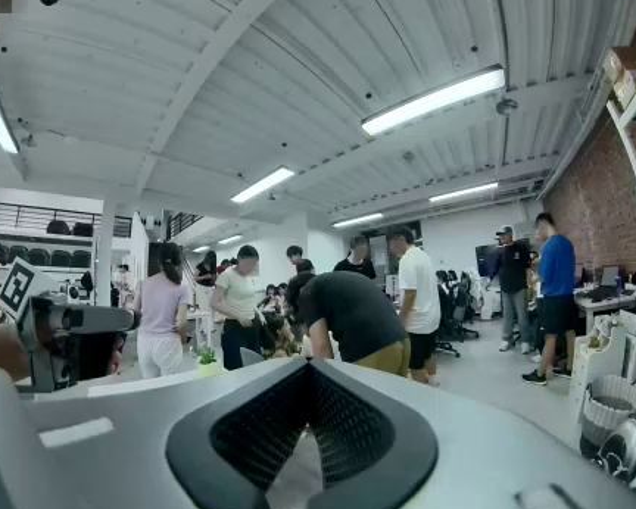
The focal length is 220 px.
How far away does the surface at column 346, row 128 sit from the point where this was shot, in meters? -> 2.328 m
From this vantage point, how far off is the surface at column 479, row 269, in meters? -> 4.424 m
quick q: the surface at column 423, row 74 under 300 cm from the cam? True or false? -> True
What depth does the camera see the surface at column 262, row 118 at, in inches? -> 80.8 in
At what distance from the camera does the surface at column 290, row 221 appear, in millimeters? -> 5054 mm
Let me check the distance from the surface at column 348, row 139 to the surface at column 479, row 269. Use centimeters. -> 417.0 cm
